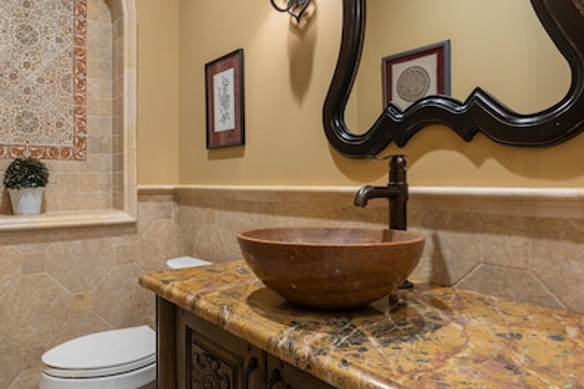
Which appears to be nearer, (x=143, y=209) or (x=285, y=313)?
(x=285, y=313)

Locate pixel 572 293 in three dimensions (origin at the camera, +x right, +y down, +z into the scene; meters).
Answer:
(0.59, 0.21, 1.01)

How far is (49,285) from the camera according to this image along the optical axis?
6.28 feet

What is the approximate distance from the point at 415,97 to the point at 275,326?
0.79 meters

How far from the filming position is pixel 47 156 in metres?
2.05

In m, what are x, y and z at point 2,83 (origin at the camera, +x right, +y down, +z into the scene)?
(-1.47, -0.56, 1.90)

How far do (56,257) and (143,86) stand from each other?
3.38ft

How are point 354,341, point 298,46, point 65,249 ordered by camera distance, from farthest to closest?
point 65,249 > point 298,46 > point 354,341

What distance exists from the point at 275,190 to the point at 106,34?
4.76ft

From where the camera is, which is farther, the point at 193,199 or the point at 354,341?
the point at 193,199

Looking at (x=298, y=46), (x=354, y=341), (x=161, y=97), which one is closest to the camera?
(x=354, y=341)

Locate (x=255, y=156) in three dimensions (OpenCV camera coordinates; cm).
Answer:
(-17, -17, 183)

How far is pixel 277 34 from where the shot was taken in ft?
5.56

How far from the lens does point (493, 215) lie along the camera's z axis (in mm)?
1120

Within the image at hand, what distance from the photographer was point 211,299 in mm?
975

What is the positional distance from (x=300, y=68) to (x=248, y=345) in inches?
42.5

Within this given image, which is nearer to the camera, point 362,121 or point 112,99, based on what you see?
point 362,121

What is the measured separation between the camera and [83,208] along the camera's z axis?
219 cm

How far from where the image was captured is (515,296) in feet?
3.57

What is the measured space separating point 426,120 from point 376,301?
0.54 meters

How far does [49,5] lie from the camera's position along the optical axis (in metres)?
2.03

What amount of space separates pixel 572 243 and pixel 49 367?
1627 millimetres

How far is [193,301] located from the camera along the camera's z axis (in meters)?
0.98
